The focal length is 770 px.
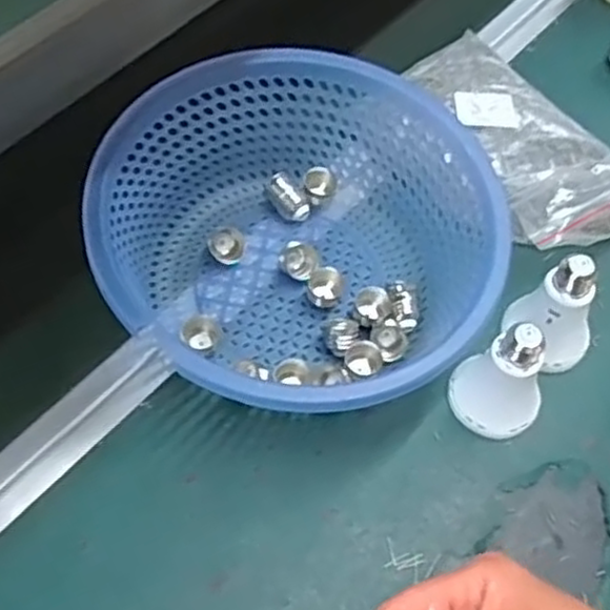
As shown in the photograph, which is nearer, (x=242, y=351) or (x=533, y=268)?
(x=242, y=351)

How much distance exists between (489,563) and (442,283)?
0.329 meters

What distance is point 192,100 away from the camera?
1.890ft

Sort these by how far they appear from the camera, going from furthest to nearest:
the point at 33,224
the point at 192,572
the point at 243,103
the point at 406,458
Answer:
1. the point at 33,224
2. the point at 243,103
3. the point at 406,458
4. the point at 192,572

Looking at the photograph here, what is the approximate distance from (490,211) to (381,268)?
0.110 m

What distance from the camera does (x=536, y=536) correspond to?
51.0 centimetres

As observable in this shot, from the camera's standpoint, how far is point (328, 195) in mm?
643

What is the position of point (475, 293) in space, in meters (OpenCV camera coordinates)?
(0.112, -0.006, 0.513)

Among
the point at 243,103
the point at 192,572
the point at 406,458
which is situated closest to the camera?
the point at 192,572

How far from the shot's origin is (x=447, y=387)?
1.841 feet

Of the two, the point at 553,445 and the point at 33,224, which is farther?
the point at 33,224

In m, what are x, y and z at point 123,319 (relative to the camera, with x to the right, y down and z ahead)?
(-0.110, 0.009, 0.466)

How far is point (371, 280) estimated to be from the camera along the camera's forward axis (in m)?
0.611

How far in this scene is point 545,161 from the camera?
26.08 inches

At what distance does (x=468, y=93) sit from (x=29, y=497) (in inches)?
18.69

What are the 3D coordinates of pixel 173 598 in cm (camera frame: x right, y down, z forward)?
(-8.5, 18.9, 47.7)

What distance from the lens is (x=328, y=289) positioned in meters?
0.593

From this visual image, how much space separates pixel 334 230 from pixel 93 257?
0.719ft

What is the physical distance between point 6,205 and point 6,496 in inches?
12.25

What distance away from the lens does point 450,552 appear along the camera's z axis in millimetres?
498

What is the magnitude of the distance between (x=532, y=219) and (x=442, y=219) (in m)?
0.085

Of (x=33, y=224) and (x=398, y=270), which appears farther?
(x=33, y=224)

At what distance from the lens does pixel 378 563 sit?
49.2cm
